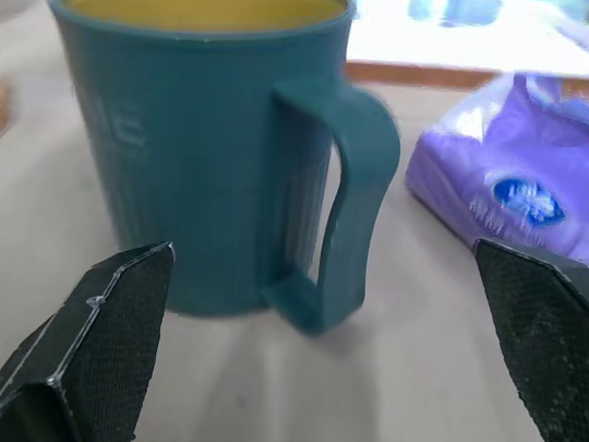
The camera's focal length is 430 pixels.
1. Of the spot at column 357, row 285 and the mug near column 206, row 133, which has the smaller depth?
the mug near column 206, row 133
2. What distance separates the spot at column 266, row 350 from the mug near column 206, row 133? Write numbers in words.
sixty-nine millimetres
3. How much distance lies between the spot at column 11, row 371 and the spot at column 190, row 189, point to point? Write numbers in words.
sixty-four millimetres
4. Distance, the spot at column 158, row 82 to the spot at column 136, row 348? Write numbers in words.
fifty-seven millimetres
5. depth check: the spot at column 158, row 82 vs the spot at column 266, row 350, which is farther
the spot at column 266, row 350
